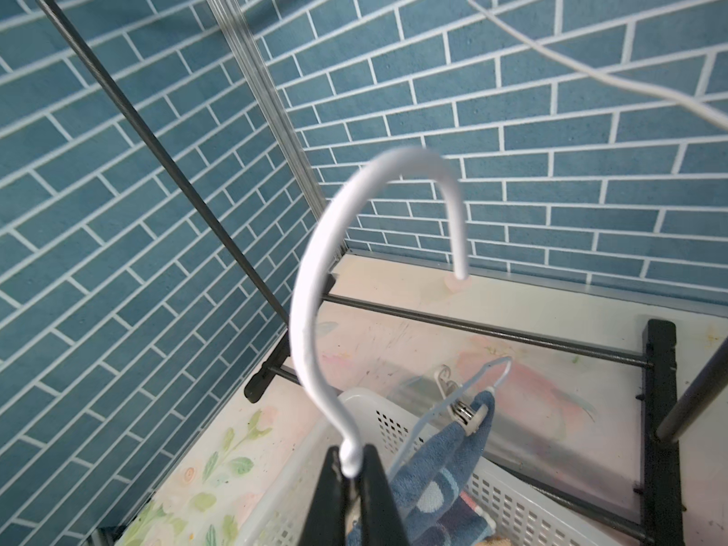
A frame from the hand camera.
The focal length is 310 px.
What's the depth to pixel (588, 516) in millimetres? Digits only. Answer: 327
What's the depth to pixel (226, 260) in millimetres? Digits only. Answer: 613
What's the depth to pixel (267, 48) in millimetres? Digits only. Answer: 569
